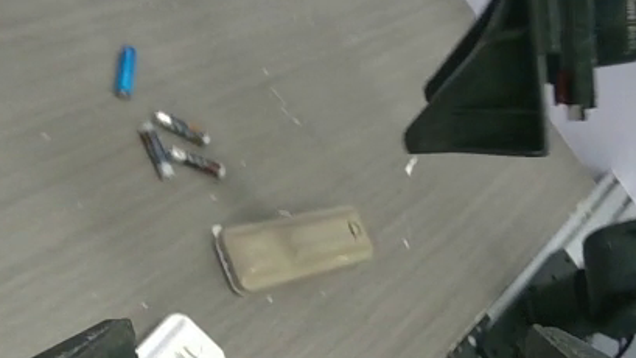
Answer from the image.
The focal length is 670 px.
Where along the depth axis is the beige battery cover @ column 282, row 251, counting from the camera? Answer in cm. It's about 49.6 centimetres away.
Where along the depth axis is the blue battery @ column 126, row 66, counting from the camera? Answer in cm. It's about 49.4 centimetres away.
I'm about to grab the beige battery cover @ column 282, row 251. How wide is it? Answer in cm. Looks like 4.9 centimetres.
